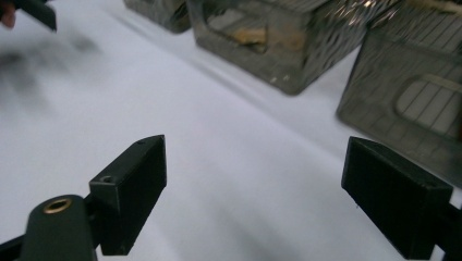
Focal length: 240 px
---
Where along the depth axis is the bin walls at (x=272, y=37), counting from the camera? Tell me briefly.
0.189 metres, roughly.

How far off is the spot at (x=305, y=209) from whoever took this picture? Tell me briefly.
0.148 metres, roughly.

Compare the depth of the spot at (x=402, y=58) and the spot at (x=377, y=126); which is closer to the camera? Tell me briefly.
It's the spot at (x=402, y=58).

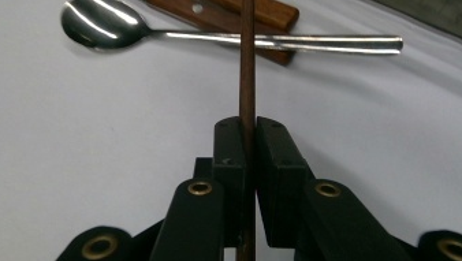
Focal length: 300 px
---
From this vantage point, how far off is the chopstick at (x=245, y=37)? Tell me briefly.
It's roughly 0.110 metres from the lens.

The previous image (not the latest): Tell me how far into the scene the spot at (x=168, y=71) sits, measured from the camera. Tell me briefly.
Approximately 0.257 metres.

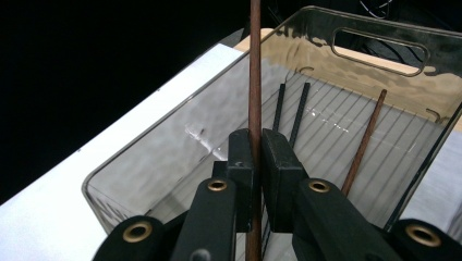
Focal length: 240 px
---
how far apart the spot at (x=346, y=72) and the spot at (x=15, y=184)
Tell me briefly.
Best guess: 0.431 metres.

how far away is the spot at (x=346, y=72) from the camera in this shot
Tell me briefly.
Somewhere near 0.259 metres.

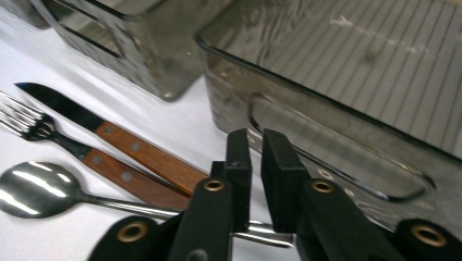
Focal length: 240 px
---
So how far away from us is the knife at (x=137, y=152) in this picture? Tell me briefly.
Maybe 0.158 metres.

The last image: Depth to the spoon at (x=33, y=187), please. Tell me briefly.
Roughly 0.150 metres from the viewpoint.

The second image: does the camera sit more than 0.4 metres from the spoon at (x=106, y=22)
No.

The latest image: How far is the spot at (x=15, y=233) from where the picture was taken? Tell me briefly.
Its depth is about 0.147 metres.

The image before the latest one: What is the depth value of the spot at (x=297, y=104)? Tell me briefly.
It's 0.259 metres away.

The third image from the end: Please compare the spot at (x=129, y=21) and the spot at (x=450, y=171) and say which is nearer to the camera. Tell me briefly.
The spot at (x=450, y=171).

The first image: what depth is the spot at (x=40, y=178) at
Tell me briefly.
Roughly 0.181 metres from the viewpoint.

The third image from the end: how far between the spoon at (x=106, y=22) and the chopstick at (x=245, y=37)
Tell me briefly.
About 0.102 metres, straight-line.

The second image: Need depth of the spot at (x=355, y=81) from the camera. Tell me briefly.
Estimated at 0.152 metres.

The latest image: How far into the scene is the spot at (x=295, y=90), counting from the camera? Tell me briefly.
Roughly 0.095 metres from the viewpoint.

